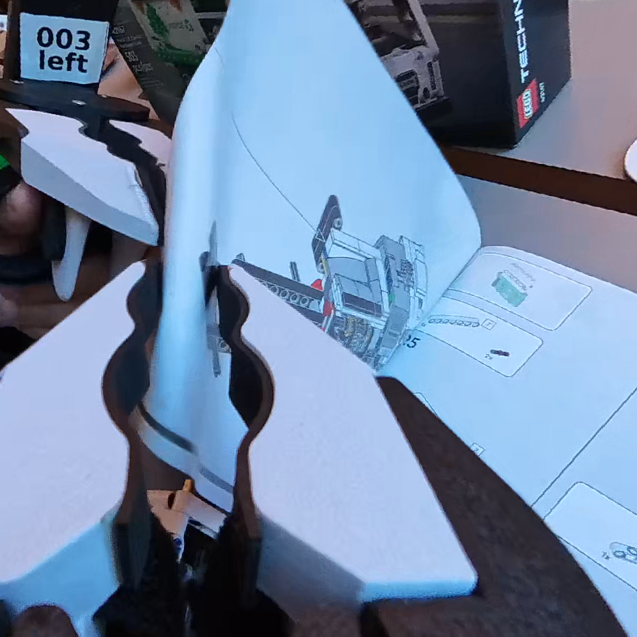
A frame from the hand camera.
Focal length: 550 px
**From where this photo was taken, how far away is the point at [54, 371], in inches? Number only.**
3.5

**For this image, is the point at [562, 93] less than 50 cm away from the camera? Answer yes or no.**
Yes.

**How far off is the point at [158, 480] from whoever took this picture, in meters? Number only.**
0.274

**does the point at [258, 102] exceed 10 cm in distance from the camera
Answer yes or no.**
Yes.

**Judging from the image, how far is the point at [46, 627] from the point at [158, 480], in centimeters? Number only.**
23.4

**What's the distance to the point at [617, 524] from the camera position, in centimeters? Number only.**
21.1

